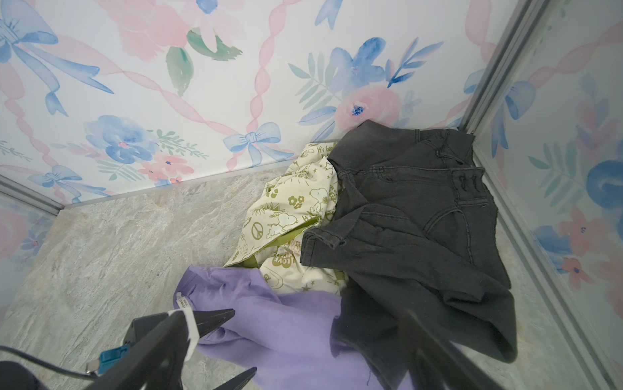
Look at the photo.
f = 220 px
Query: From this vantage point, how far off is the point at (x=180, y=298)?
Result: 428 millimeters
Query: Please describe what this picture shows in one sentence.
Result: A gripper reaches towards a pile of purple, patterned cream and black fabric items on a light surface enclosed by decorated panels.
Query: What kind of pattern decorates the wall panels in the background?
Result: Pastel flowers, ribbons and bows
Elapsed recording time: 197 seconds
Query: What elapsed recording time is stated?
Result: 197 seconds
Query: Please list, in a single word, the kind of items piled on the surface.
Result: Clothes
